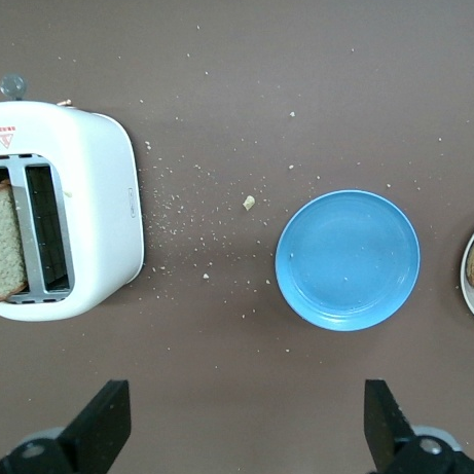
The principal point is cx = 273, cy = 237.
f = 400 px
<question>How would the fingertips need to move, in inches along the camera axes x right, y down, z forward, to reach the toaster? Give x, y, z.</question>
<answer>(-7.4, -5.4, 8.4)</answer>
